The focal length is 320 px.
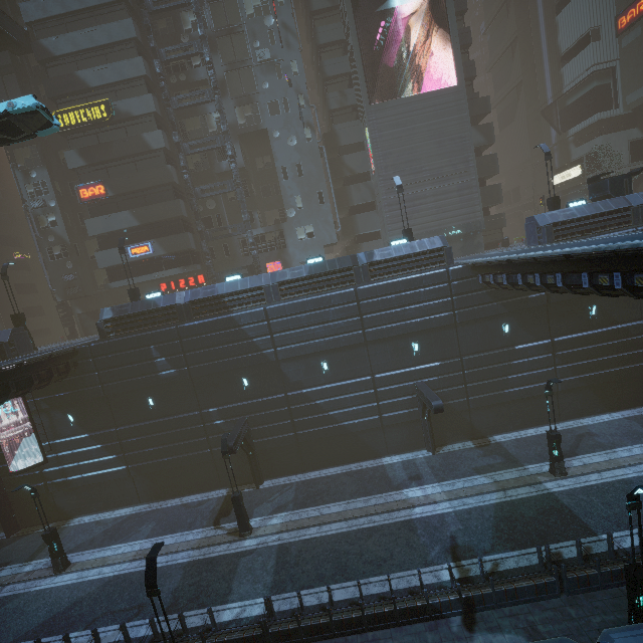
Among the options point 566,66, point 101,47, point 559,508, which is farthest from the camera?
point 566,66

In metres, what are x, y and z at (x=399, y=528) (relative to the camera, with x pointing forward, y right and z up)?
(16.16, 3.91, -10.43)

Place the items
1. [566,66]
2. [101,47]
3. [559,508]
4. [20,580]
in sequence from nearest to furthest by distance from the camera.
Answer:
[559,508] < [20,580] < [101,47] < [566,66]

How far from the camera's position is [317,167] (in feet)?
104

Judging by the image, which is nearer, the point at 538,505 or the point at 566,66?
the point at 538,505

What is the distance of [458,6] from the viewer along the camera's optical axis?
3102cm

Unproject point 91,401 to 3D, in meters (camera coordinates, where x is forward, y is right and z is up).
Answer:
(21.98, -15.70, -5.46)

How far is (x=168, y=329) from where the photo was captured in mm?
21078

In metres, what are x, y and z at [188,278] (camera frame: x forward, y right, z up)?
(32.88, -13.61, 4.37)

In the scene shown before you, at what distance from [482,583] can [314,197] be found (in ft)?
100

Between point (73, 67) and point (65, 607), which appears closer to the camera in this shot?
point (65, 607)

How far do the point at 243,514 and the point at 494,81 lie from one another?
72298mm

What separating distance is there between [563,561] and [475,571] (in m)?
3.43

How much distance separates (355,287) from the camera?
21.1 m

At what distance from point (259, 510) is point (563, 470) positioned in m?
17.3

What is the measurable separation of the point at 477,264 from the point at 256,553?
20518 millimetres

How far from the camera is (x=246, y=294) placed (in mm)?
21219

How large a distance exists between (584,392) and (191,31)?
44655 mm

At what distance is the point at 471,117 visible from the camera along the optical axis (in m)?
32.7

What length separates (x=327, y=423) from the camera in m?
21.9

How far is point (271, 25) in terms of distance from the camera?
29938mm

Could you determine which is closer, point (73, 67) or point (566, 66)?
point (73, 67)

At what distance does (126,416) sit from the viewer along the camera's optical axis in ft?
72.6
